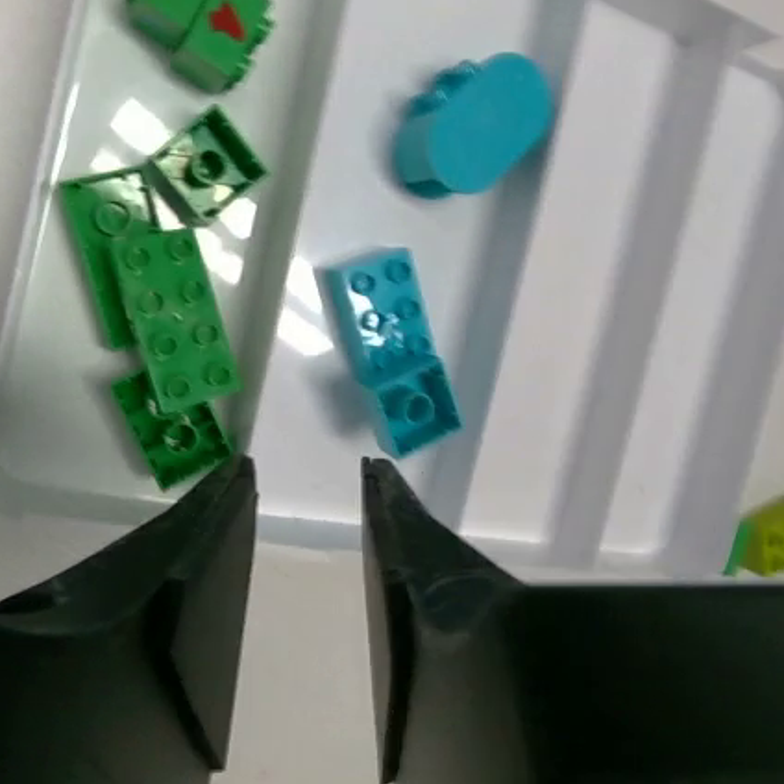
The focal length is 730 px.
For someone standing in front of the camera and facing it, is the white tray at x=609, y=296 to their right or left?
left

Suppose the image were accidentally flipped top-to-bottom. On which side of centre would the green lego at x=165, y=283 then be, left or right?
left

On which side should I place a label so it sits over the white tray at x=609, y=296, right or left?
right

